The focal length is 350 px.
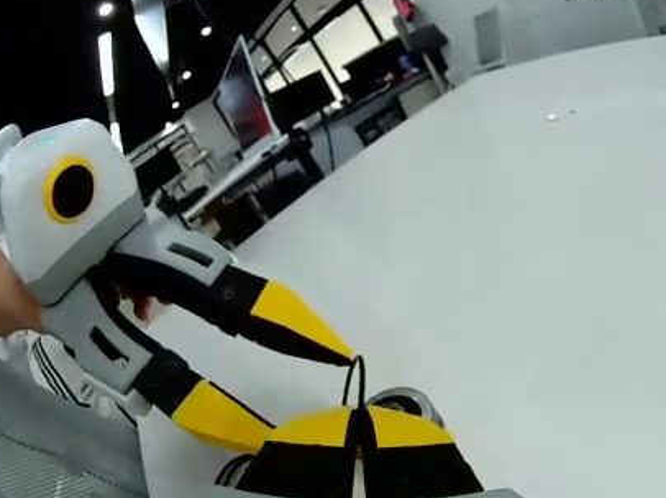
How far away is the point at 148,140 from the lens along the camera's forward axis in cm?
398.6

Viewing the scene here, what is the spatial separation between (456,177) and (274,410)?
11.47 inches

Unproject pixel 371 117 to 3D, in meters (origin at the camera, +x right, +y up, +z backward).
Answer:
(0.204, 0.722, -1.800)

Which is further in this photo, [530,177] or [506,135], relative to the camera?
[506,135]

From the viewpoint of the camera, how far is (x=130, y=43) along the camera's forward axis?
88.03 inches

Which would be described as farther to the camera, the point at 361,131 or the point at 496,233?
the point at 361,131

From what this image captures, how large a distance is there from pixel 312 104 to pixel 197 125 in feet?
8.911

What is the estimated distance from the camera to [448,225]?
28.7 centimetres

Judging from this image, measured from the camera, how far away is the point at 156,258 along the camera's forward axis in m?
0.154

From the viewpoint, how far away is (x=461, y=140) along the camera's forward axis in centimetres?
45.0

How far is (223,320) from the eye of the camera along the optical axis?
14.7 centimetres

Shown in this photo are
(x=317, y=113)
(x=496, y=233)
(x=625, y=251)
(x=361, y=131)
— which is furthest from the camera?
(x=317, y=113)

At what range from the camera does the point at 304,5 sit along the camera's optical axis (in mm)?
3018

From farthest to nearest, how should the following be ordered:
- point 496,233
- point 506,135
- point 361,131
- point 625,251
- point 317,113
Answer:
point 317,113 → point 361,131 → point 506,135 → point 496,233 → point 625,251

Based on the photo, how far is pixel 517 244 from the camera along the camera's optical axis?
0.215 metres

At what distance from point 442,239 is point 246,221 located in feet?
8.496

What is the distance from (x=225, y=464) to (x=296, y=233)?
343 mm

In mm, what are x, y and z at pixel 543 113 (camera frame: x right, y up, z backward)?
(277, 179, -375)

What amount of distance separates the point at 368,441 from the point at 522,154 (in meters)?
0.334

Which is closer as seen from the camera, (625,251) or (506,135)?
(625,251)

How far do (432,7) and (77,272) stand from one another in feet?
7.574

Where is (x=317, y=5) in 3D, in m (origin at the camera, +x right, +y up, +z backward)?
(-0.207, 2.478, -2.926)

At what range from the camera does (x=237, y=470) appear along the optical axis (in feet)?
0.587
